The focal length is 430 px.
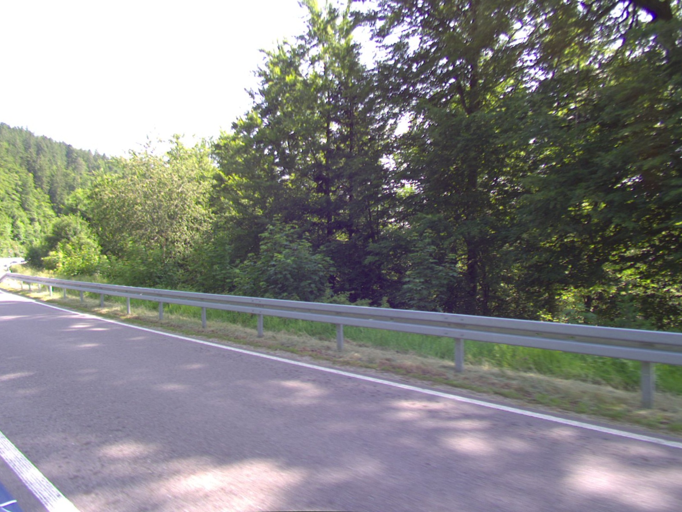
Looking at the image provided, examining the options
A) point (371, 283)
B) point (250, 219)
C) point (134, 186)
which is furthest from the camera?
point (134, 186)

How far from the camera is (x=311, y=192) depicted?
26.4 meters

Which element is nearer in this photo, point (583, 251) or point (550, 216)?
point (550, 216)

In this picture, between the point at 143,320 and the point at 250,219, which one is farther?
the point at 250,219

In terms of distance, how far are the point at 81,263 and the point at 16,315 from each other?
14.2 m

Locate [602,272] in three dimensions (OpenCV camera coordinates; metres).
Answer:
(7.34, 0.45, 12.59)

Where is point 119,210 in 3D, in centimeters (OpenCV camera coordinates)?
(-2151, -424, 3987)

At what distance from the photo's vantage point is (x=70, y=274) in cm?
2408

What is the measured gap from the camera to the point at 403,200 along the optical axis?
787 inches

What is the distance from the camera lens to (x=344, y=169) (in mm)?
22609

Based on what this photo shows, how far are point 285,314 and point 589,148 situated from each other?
11.1 meters

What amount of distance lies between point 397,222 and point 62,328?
1631cm

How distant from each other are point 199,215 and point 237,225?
14.1 metres

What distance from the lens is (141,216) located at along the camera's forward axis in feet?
115

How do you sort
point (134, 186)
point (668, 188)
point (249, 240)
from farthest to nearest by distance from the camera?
point (134, 186) → point (249, 240) → point (668, 188)

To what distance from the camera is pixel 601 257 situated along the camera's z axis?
45.4 ft

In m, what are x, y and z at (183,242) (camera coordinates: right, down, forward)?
(-15.67, -1.30, 41.19)

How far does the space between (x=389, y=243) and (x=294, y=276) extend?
843cm

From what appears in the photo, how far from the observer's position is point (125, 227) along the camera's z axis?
124 feet

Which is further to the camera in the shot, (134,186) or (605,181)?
(134,186)

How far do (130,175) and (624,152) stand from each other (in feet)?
113

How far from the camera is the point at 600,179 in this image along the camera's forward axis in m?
11.7

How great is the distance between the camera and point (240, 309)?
845 centimetres
